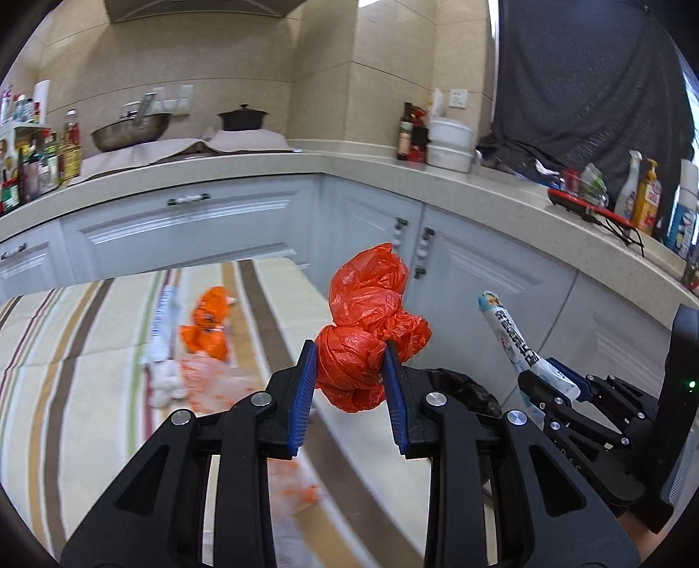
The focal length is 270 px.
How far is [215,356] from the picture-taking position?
9.13 inches

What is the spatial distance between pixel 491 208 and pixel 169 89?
3.904 ft

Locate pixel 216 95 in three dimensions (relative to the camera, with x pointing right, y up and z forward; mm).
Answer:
(-593, 826, 873)

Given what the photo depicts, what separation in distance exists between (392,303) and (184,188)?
66.2cm

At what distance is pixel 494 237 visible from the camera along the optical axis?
429 millimetres

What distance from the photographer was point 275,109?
1.08m

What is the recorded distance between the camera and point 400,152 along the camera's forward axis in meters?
0.91

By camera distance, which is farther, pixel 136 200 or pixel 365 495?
pixel 136 200

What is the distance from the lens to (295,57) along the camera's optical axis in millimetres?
958

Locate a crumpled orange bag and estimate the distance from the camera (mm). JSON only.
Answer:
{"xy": [369, 328], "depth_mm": 127}

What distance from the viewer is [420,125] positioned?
886 mm

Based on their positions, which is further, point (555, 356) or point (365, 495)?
point (555, 356)

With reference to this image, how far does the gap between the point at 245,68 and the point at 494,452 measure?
141.5 centimetres

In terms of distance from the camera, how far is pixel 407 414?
7.3 cm

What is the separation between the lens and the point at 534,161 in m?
0.72

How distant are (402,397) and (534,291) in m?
0.43

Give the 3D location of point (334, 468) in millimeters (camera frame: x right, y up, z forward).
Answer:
(-13, -144, 174)

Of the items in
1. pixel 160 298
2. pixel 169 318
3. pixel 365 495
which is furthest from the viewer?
pixel 160 298
